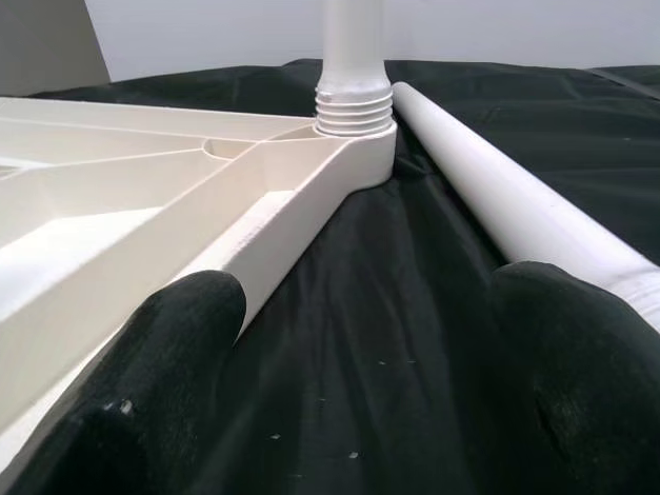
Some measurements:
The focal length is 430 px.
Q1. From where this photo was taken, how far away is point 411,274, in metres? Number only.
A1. 0.170

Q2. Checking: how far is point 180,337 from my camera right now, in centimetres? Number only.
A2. 6.9

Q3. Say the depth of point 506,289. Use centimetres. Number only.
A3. 9.5

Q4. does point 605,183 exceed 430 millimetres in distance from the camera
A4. no

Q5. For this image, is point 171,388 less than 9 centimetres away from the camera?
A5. yes

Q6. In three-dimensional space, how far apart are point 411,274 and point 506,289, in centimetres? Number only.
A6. 7.5

